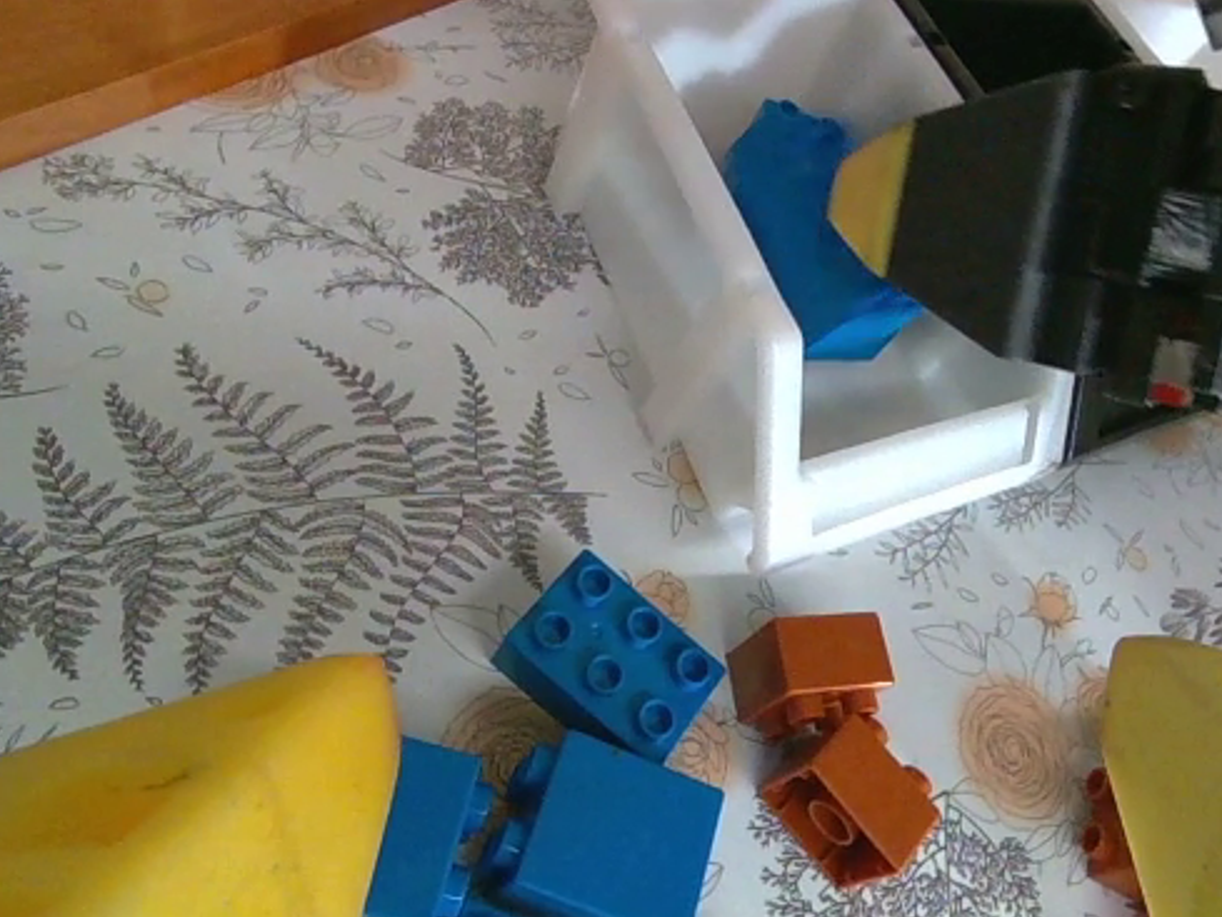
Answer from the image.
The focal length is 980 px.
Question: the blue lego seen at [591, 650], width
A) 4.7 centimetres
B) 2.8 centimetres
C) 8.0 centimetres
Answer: A) 4.7 centimetres

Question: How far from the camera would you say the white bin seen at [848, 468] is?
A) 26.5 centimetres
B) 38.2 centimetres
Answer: A) 26.5 centimetres

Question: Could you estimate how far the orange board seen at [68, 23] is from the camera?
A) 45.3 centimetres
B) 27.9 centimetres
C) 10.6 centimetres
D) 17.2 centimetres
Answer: B) 27.9 centimetres

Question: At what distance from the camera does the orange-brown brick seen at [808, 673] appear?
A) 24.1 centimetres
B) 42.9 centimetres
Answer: A) 24.1 centimetres

